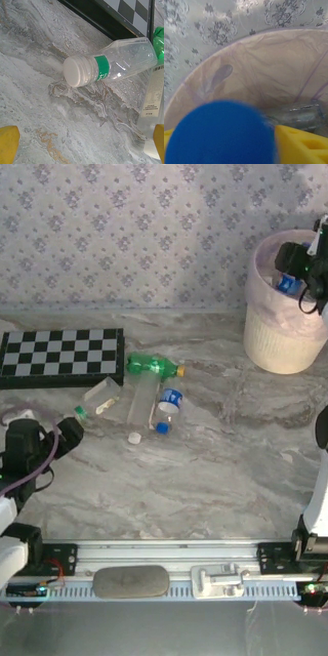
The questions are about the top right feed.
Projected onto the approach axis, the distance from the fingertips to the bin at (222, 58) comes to 0.131 meters.
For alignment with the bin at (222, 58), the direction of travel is left.
